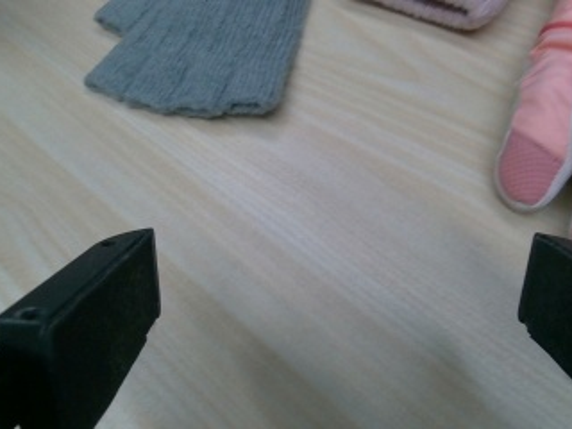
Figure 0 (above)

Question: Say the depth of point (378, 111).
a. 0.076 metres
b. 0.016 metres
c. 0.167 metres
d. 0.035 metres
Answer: c

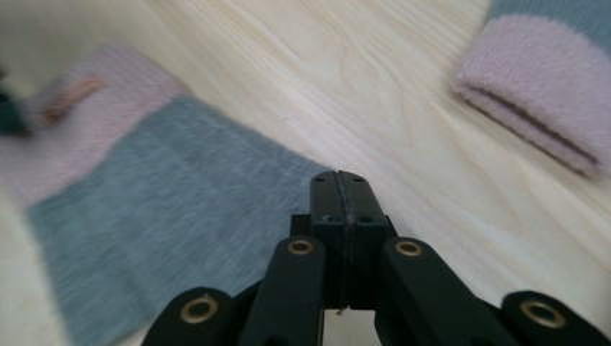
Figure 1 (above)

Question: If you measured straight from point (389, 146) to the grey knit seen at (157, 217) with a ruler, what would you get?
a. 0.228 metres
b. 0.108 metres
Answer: b

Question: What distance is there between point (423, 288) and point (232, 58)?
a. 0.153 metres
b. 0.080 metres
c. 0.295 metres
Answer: a

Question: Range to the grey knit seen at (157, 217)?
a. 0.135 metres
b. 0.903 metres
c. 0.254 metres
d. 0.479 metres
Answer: a

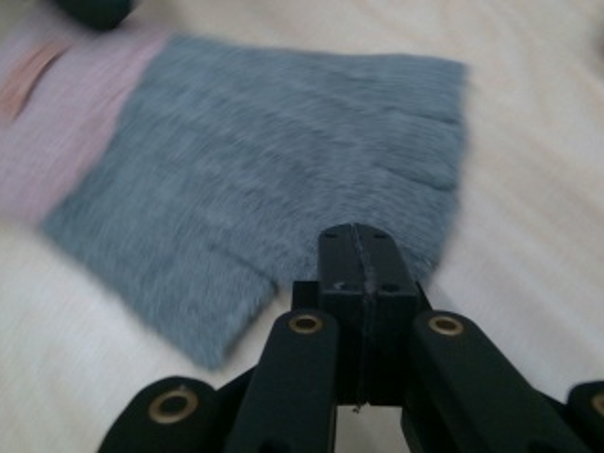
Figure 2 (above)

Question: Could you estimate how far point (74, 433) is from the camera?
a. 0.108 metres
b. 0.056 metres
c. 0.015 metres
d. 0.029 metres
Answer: a

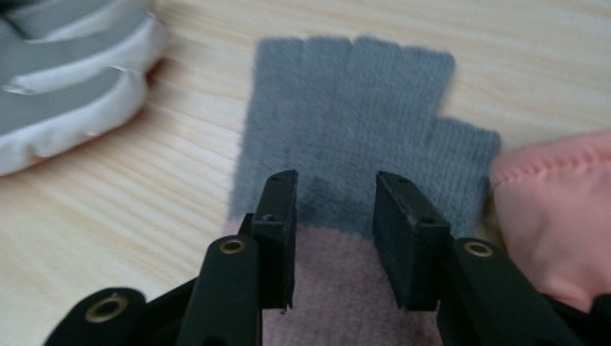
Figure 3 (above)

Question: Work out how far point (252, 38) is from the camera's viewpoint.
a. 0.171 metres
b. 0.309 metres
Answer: a

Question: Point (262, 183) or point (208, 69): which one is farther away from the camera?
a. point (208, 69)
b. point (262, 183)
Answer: a

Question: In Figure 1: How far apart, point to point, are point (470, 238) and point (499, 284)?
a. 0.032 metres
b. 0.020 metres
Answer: b

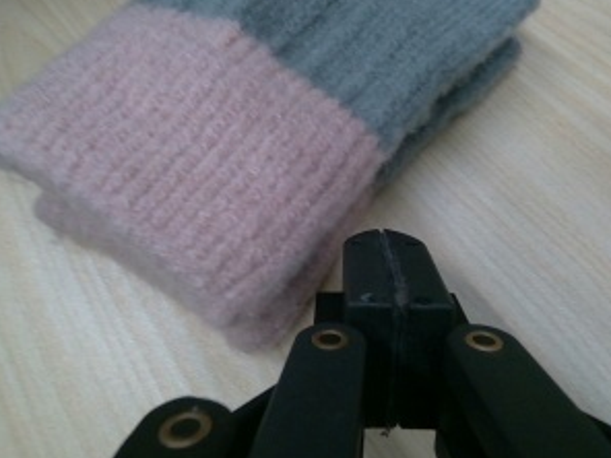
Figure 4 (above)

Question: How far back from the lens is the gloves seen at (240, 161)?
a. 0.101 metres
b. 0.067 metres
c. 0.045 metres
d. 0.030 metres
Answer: a

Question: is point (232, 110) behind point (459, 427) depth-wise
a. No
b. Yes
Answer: b

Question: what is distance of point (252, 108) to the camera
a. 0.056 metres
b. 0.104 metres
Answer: b

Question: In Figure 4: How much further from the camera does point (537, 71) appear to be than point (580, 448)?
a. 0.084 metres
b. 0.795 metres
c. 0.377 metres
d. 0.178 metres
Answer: a

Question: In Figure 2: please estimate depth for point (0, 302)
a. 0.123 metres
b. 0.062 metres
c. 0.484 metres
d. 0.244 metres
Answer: a

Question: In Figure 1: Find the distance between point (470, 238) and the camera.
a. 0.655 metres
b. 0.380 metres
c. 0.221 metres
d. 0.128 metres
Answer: d

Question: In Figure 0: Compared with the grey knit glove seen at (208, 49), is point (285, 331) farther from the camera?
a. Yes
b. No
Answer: b

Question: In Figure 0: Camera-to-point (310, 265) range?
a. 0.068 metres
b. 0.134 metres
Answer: b

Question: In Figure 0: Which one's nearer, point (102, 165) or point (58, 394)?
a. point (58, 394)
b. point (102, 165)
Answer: a

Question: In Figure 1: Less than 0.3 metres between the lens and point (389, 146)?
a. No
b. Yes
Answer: b

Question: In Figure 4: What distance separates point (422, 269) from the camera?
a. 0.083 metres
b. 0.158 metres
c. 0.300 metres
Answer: a

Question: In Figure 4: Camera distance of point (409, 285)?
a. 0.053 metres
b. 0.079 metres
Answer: b

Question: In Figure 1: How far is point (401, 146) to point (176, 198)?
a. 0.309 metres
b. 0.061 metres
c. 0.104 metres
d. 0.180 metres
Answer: c

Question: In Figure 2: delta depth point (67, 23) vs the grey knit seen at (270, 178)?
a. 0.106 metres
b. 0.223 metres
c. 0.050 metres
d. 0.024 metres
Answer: c

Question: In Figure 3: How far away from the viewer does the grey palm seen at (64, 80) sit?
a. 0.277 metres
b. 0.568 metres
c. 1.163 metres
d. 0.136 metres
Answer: d

